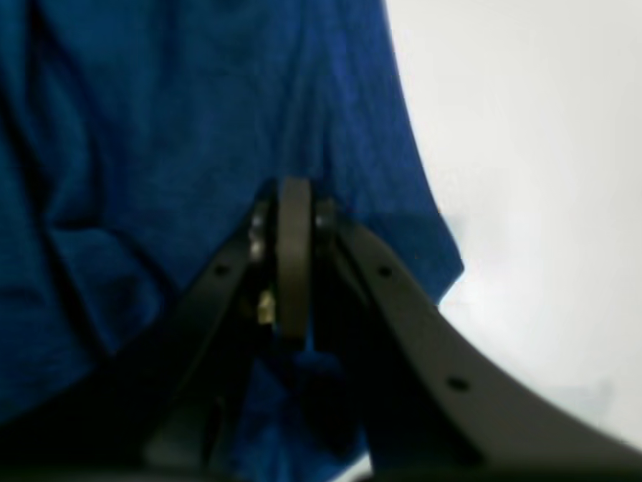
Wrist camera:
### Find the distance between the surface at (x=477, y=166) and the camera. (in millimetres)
approximately 155 millimetres

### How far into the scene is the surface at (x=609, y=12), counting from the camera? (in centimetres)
approximately 14.5 centimetres

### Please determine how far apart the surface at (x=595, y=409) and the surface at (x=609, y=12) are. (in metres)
approximately 0.154 metres

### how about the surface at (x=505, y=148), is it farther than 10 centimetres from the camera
yes

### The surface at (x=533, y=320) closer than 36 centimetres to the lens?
yes

